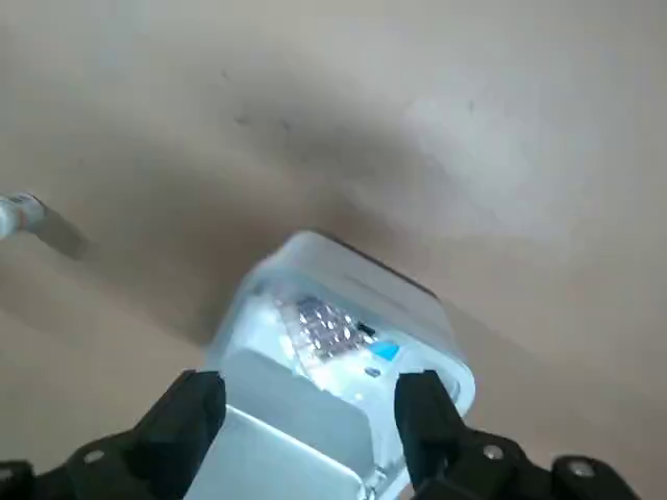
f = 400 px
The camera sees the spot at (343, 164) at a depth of 31.1 centimetres.
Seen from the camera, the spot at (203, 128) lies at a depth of 31.7 centimetres.
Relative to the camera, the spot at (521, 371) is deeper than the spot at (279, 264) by 12.5 centimetres.
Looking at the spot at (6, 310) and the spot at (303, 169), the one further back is the spot at (6, 310).
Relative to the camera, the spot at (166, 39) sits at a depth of 30.1 centimetres.
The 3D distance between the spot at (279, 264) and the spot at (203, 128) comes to 16.3 centimetres.
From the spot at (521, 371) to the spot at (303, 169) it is 24.9 centimetres.
